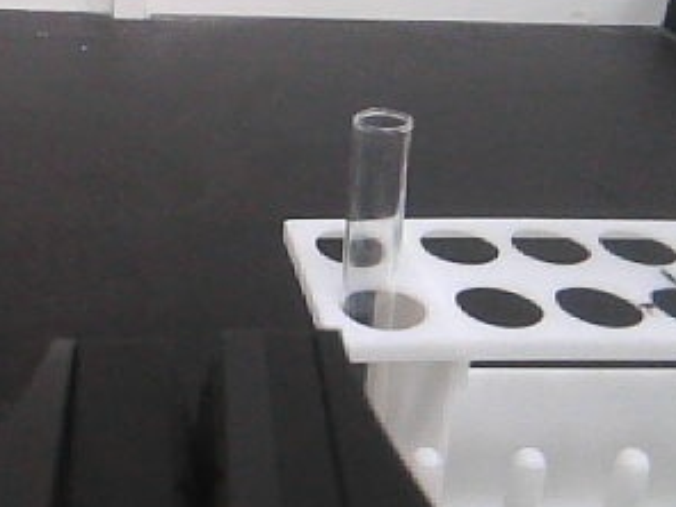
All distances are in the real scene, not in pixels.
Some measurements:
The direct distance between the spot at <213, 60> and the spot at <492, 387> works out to 0.45 meters.
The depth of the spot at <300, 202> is 0.58 meters.
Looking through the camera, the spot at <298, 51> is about 0.79 meters away.
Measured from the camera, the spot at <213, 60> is 0.76 meters away.
